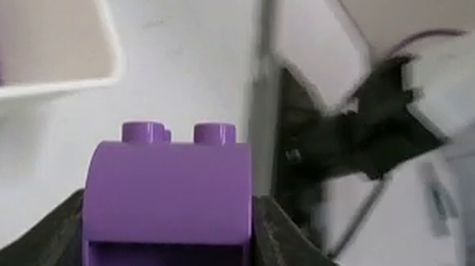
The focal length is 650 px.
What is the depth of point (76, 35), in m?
0.33
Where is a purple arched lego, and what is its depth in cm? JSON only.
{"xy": [170, 229], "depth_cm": 12.2}
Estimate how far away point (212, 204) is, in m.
0.12
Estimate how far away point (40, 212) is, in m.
0.37
